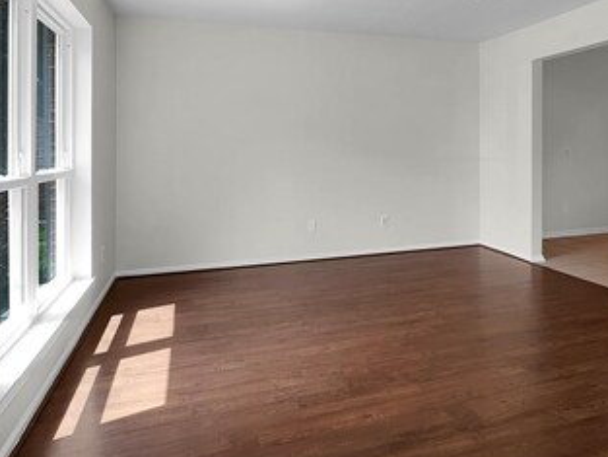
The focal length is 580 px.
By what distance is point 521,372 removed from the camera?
2.99 meters

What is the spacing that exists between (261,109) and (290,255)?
160 cm

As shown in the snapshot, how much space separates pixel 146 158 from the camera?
6072 mm

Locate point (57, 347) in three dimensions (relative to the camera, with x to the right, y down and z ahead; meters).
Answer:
(-1.30, 0.65, 3.31)

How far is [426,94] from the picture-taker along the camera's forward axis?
684 centimetres

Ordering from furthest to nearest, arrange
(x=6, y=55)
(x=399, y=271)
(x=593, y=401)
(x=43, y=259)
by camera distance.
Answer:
1. (x=399, y=271)
2. (x=43, y=259)
3. (x=6, y=55)
4. (x=593, y=401)

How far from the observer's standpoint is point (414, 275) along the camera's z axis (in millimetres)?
5596

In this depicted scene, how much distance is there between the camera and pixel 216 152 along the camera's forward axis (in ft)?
20.5

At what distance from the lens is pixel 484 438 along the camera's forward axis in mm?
2304

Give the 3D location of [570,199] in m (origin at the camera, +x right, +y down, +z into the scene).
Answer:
(3.79, -0.41, 7.76)

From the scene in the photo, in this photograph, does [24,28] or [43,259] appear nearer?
[24,28]

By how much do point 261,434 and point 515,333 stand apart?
1969 millimetres

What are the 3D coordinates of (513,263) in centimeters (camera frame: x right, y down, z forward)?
(227, 38, 595)

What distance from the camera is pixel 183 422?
2661 mm

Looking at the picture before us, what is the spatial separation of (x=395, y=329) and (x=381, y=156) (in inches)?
128

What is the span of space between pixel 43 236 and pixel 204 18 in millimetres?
2895

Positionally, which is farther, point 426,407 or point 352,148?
point 352,148

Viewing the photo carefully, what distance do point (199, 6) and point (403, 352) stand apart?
3.75 metres

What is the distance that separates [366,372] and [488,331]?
3.53 ft

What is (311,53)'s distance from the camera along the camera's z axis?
6444mm

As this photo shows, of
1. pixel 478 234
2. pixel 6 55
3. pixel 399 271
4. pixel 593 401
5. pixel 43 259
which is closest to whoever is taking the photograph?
pixel 593 401

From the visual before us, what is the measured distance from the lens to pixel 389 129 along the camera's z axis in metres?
6.77

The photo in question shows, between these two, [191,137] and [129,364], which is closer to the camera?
[129,364]
